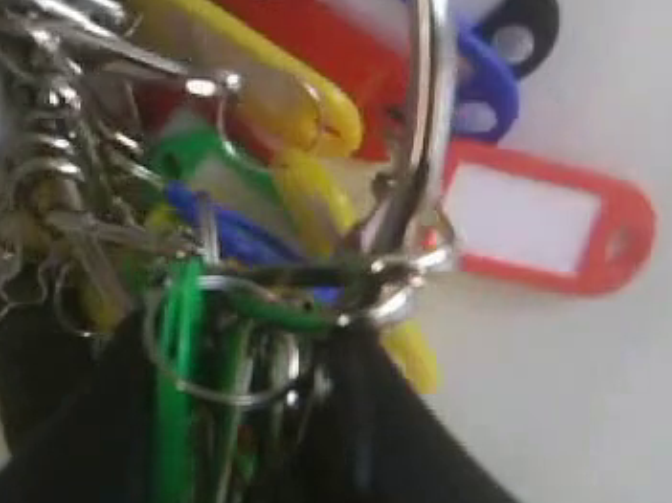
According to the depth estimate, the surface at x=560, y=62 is 161 millimeters from the camera.
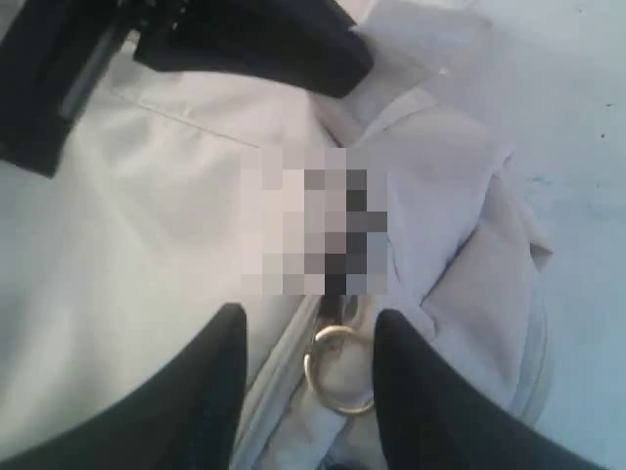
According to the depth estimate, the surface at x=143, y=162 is 264 millimeters from the camera.
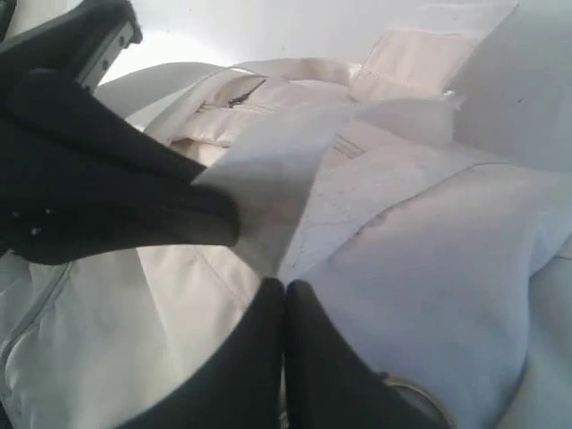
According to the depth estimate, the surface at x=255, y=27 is 459 millimeters from the camera.
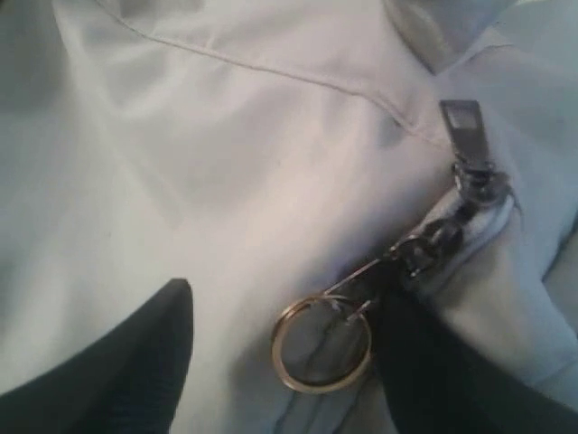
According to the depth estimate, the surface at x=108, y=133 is 217 millimeters from the camera.
